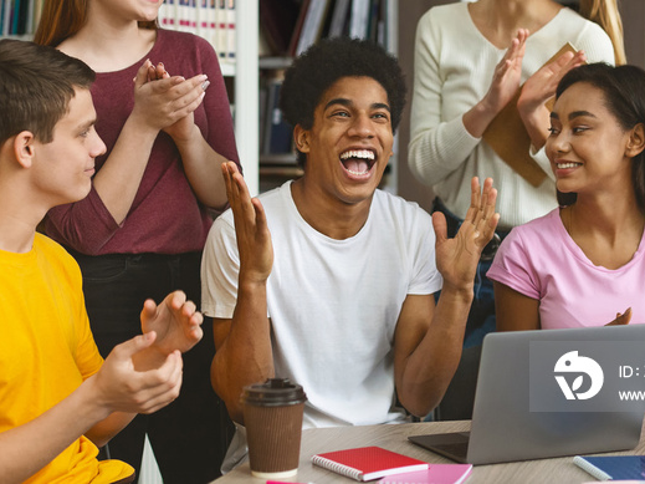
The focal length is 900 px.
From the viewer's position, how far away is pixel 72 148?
1472 mm

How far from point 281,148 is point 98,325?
6.17 ft

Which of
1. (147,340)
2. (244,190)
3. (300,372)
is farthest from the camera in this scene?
(300,372)

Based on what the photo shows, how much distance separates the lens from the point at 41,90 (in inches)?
56.8

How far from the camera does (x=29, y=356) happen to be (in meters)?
1.41

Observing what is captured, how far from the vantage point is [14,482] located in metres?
1.26

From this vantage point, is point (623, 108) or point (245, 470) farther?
point (623, 108)

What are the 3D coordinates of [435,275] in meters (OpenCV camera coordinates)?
(0.23, 0.07, 1.85)

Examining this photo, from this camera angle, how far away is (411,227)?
1902mm

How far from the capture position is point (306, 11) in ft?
12.0

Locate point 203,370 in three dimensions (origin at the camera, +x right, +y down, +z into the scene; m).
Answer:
(-0.27, 0.29, 2.06)

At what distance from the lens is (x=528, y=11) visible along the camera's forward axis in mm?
2254

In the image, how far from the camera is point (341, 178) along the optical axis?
1.83 m

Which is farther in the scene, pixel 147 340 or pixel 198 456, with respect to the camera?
pixel 198 456

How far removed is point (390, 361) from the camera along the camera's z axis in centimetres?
184

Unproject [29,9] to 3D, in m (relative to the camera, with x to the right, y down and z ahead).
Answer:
(-0.87, -0.69, 2.69)

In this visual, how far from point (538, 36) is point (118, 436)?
1.38 metres

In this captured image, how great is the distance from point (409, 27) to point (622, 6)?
3.65 ft

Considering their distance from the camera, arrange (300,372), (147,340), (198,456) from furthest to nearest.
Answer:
(198,456)
(300,372)
(147,340)

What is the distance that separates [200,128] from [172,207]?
189 mm

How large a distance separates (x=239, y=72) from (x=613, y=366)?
137 cm

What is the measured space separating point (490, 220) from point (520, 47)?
2.21ft

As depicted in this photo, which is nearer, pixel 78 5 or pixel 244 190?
pixel 244 190
